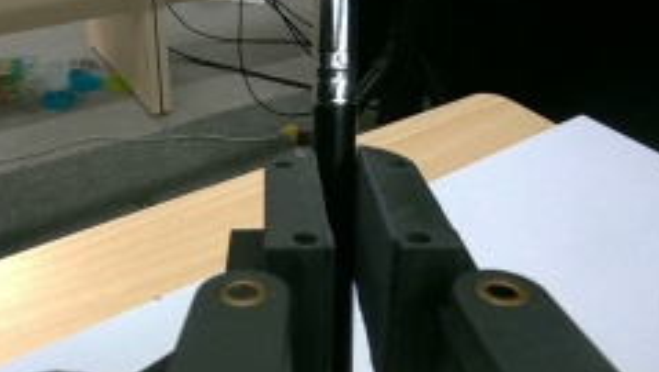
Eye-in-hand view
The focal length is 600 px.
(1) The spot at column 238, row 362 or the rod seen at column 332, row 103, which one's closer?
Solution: the spot at column 238, row 362
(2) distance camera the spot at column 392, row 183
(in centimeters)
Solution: ~9.6 cm
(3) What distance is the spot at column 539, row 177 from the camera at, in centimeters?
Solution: ~45.5 cm
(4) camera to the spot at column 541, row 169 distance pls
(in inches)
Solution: ~18.3 in
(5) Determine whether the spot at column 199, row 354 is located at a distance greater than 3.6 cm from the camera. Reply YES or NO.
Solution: YES
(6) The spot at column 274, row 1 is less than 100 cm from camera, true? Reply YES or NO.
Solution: NO
